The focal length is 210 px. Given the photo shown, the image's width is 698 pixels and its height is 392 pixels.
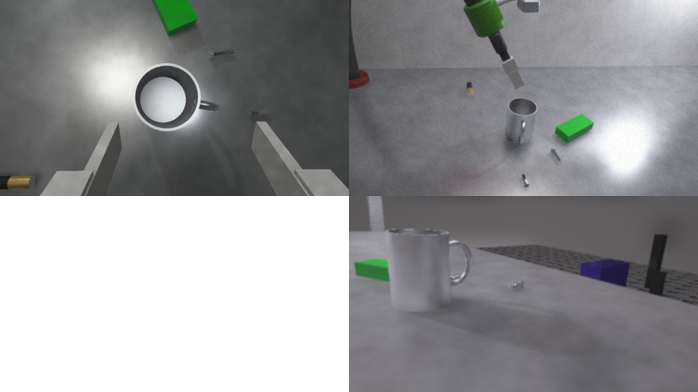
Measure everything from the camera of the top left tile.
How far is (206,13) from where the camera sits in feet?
1.163

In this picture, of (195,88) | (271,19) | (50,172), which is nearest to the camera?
(195,88)

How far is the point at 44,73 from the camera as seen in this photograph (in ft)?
1.063

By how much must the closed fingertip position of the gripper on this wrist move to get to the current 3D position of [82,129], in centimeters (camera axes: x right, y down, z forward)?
(-15.2, 2.3, 17.9)

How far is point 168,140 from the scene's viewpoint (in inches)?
13.35

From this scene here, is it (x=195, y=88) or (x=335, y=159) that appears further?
(x=335, y=159)

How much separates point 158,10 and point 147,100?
0.143 meters

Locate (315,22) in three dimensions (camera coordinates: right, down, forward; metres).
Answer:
(0.253, -0.135, 0.374)

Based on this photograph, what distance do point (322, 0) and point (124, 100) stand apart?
394mm

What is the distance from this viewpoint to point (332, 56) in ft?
1.230

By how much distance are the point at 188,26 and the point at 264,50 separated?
13.7 cm

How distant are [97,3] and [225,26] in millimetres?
214

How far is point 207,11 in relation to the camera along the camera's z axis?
0.355 meters

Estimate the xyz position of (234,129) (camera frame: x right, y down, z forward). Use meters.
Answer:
(0.100, 0.053, 0.351)

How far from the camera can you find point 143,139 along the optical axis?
335 millimetres

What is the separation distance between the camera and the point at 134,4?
1.124 ft

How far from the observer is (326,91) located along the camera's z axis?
0.371 m

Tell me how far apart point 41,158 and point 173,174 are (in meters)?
0.204

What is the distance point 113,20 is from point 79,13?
53 millimetres

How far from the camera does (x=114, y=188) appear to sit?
0.328 meters

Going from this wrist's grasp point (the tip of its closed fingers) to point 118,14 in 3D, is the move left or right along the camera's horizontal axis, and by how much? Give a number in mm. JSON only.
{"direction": "left", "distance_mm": 100}

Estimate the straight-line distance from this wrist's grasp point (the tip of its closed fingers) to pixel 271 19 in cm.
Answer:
31.8

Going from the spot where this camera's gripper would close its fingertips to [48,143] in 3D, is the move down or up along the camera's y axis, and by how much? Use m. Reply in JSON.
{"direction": "down", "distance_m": 0.044}

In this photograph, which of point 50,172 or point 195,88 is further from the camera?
point 50,172

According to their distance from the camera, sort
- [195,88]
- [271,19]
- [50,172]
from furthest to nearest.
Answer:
1. [271,19]
2. [50,172]
3. [195,88]

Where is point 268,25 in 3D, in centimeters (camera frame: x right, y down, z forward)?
(16.4, -12.7, 36.5)
